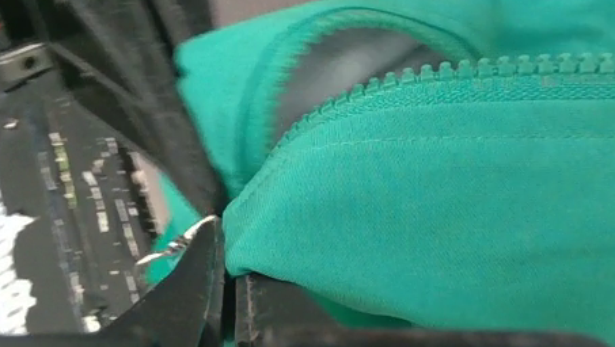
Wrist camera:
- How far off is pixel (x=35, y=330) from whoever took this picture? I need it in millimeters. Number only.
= 380
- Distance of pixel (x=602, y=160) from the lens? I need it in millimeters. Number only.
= 111
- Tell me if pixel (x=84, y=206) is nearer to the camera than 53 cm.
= Yes.
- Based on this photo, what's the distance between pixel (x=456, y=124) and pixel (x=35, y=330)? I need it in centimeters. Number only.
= 36.2
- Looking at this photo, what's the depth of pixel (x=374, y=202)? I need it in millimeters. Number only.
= 106
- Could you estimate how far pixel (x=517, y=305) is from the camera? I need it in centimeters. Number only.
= 11.0
